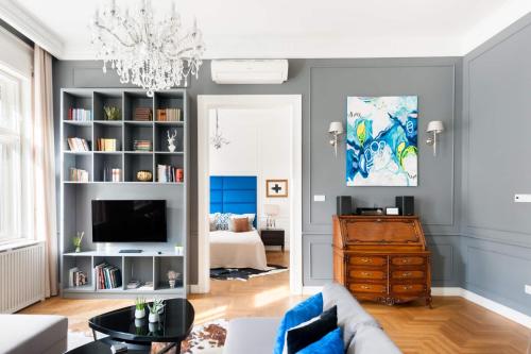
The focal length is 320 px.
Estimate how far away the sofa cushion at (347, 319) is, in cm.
166.9
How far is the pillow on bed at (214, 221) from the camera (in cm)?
652.0
